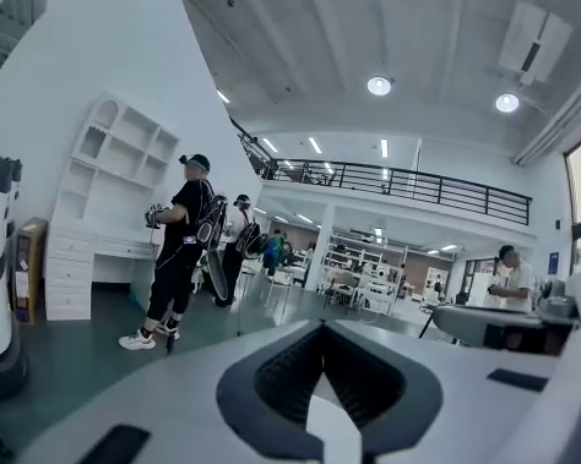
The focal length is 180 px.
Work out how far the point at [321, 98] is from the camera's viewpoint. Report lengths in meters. Around 5.86 meters.
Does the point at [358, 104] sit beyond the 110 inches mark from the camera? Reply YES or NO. YES
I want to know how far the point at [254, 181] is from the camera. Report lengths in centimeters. Its depth is about 382 centimeters.
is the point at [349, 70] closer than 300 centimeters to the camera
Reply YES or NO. NO
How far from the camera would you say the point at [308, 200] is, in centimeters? Somewhere near 561 centimeters.
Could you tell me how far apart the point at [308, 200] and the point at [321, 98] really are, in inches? About 158 inches, straight-line.
